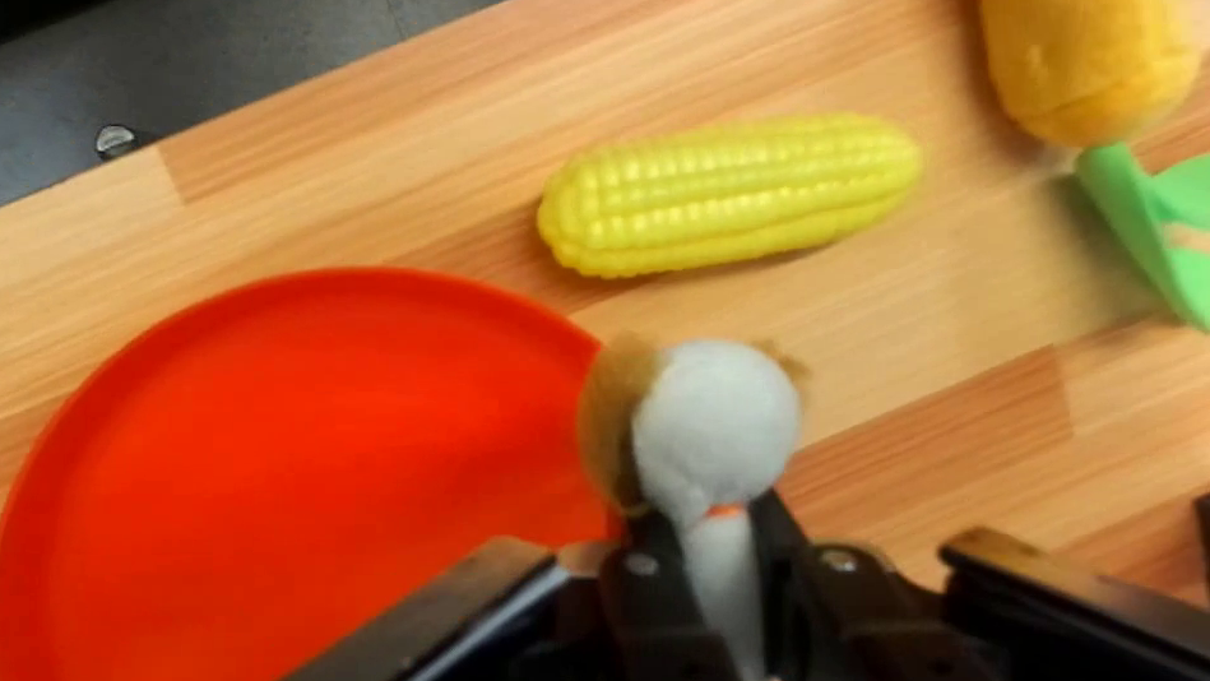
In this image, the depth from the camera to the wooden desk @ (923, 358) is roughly 0.26 metres.
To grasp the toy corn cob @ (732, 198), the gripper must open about 0.03 metres.
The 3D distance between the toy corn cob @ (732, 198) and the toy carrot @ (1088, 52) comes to 0.09 metres.
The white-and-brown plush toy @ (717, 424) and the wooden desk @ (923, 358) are 0.13 metres apart.
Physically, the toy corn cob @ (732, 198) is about 0.10 metres in length.
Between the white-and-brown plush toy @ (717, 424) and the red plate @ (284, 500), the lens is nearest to the white-and-brown plush toy.
